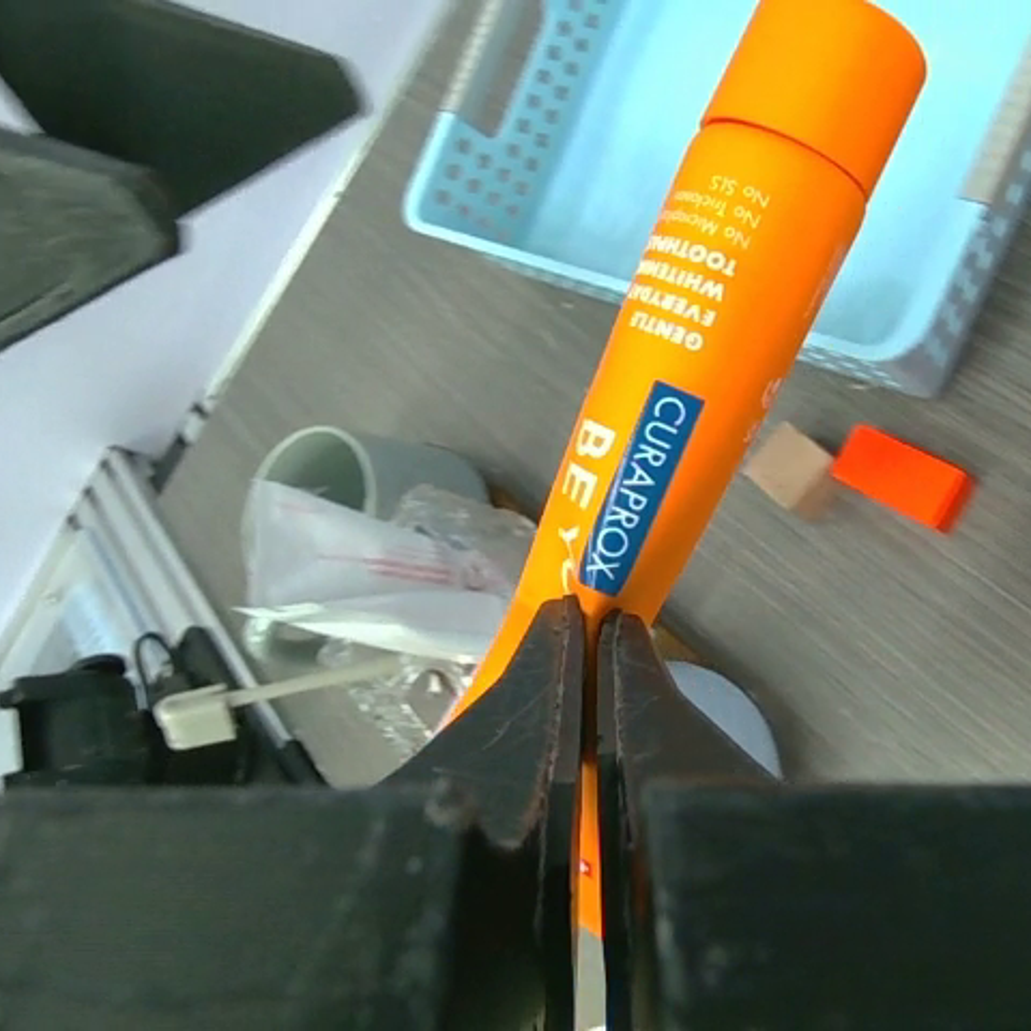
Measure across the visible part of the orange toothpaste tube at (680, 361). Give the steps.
True size ≈ 2.6 cm
Edges: (613, 332), (770, 401)
Size in pixels = sqrt((770 - 613)^2 + (401 - 332)^2) = 171 px
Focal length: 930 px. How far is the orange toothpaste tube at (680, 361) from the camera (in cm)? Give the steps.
Distance from the camera = focal length * true size / size in pixels = 930 * 2.6 / 171 = 14.1 cm
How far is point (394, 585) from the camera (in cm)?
37.0
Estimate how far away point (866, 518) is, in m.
0.412
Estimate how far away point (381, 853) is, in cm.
3.3
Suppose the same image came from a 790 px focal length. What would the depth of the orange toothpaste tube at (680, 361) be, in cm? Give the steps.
Distance from the camera = focal length * true size / size in pixels = 790 * 2.6 / 171 = 12.0 cm
